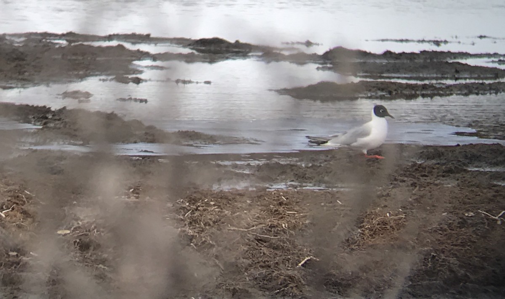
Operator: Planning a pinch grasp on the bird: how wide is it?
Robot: Probably around 0.11 metres.
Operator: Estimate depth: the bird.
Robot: Around 2.66 metres.
